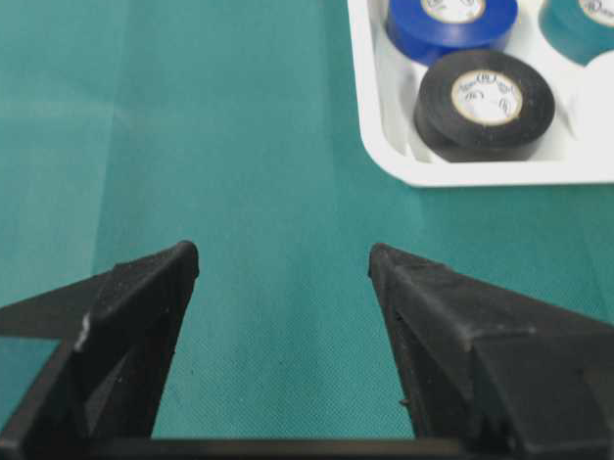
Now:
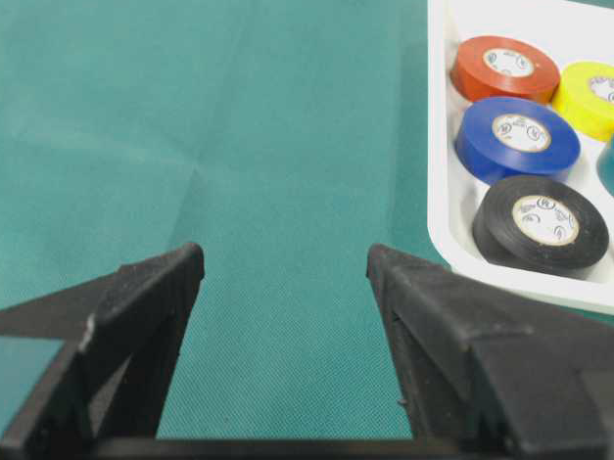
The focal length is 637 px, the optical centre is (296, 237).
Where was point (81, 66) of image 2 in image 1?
out of view
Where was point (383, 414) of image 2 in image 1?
[346, 336]
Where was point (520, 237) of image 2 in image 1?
[462, 122]
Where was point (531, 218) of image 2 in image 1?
[474, 95]
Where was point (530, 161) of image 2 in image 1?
[466, 33]
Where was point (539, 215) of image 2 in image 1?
[481, 90]
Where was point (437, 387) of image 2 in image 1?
on the gripper
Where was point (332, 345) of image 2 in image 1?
[286, 276]
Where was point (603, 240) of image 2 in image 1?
[549, 107]
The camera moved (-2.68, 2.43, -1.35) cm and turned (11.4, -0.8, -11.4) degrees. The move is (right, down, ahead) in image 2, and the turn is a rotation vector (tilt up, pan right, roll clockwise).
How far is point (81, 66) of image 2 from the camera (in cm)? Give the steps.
In image 1: out of view, so can't triangulate
Depth ≈ 42.1 cm
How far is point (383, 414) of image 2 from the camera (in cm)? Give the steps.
In image 1: (346, 336)
Lens distortion: small
With the camera's turn undone = (346, 336) rotated by (-11.4, 0.8, 11.4) degrees = (323, 481)
Shift in y = 481 − 414 = 67 px
Pixels from centre = 481 − 237 = 244 px
Depth = (focal length × move down − pixels from centre × move ahead) ÷ shift = (637 × 2.43 − 244 × (-1.35)) ÷ 67 = (1547.91 − (-329.4)) ÷ 67 = 1877.31 ÷ 67 = 28.0 cm
